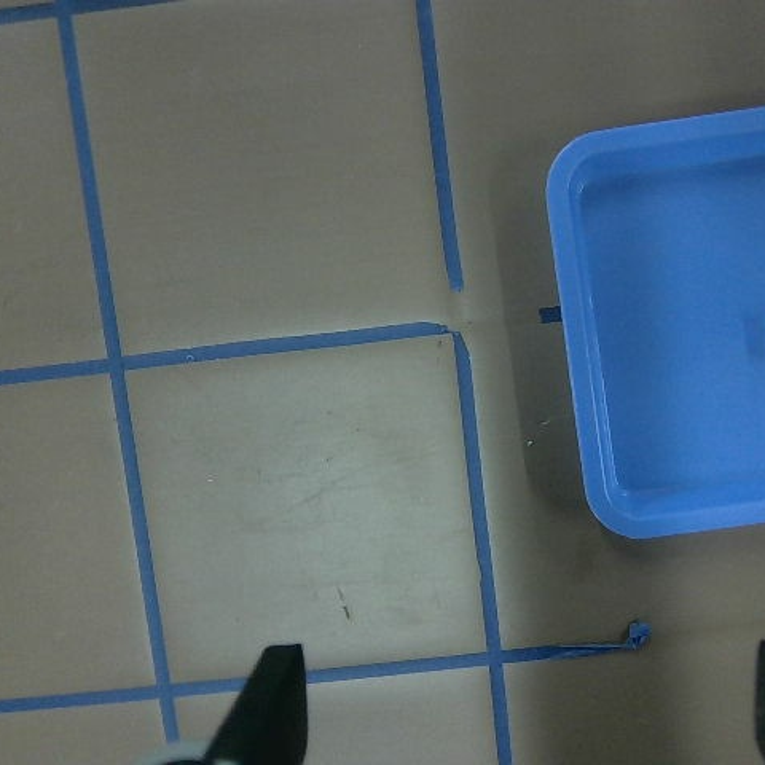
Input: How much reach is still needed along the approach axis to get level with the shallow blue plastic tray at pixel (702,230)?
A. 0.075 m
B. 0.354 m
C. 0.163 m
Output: B.
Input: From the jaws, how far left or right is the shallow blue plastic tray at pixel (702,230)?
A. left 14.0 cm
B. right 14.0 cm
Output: B.
